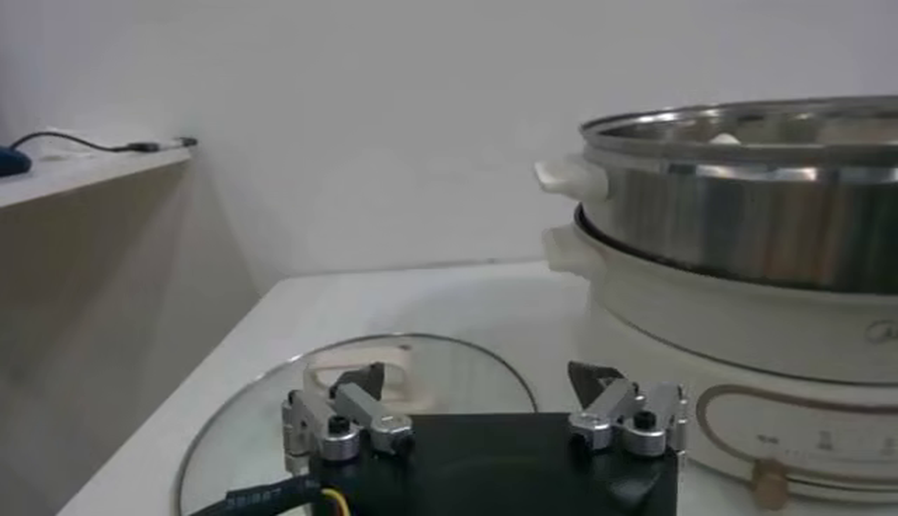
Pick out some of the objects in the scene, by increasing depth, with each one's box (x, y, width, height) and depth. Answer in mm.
1. stainless steel steamer pot: [537, 97, 361, 197]; 220 mm
2. white electric cooker: [543, 223, 355, 285]; 257 mm
3. glass pot lid: [174, 334, 363, 181]; 375 mm
4. dark blue object: [0, 147, 32, 31]; 454 mm

